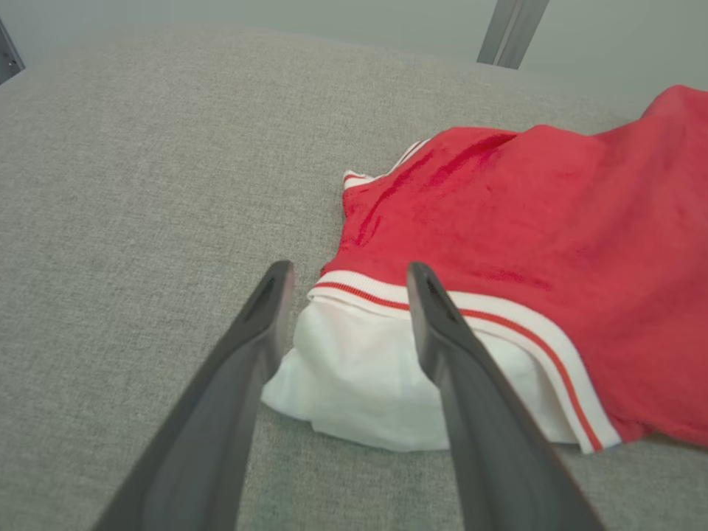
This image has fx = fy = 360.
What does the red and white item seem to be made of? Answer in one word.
Fabric

From where the camera stands, is point (x=275, y=39) or the garment at pixel (x=605, y=259) closer?
The garment at pixel (x=605, y=259)

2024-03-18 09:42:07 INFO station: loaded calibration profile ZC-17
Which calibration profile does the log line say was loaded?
The log line says profile ZC-17 was loaded.

What's the distance to point (x=192, y=326) from the camera position?
~160 mm

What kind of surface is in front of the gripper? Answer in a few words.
A plain grey, textured surface

In terms of distance from the camera, does point (x=173, y=144) exceed point (x=347, y=431)? Yes or no?
Yes

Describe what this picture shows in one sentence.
Two dark gripper fingers reach toward a crumpled red garment with white parts and striped trim, lying on a grey surface.

